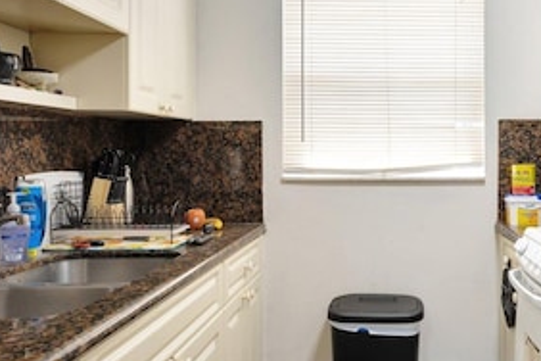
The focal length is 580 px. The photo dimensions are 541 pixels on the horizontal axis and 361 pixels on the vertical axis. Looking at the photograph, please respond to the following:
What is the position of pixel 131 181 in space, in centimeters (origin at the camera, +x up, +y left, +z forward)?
(0, 61, 282)

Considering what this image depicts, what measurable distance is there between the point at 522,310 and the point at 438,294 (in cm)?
80

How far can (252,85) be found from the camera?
2.83 metres

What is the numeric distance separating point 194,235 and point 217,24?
1.05 m

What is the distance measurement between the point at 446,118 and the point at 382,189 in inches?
17.9

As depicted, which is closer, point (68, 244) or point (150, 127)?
point (68, 244)

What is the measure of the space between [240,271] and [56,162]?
0.84 metres

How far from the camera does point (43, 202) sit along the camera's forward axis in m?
2.22

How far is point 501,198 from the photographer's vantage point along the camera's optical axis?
2.62 metres

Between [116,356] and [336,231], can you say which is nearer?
[116,356]

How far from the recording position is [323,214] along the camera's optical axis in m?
2.78

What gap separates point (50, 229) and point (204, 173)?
737 mm

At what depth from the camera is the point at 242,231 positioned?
255cm

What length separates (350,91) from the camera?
273 cm

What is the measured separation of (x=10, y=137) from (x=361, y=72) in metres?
1.45

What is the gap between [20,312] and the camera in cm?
180

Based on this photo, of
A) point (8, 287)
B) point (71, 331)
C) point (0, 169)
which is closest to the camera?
point (71, 331)

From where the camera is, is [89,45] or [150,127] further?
[150,127]

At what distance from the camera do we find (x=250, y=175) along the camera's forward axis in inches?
112

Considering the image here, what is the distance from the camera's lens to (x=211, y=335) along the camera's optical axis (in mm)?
1960

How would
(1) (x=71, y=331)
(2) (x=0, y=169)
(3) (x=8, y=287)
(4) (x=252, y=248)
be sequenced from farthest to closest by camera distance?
(4) (x=252, y=248) → (2) (x=0, y=169) → (3) (x=8, y=287) → (1) (x=71, y=331)

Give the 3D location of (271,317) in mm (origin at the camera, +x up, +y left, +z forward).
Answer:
(-646, -24, 2821)

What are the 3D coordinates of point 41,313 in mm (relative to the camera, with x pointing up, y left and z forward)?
(-370, 620, 1792)
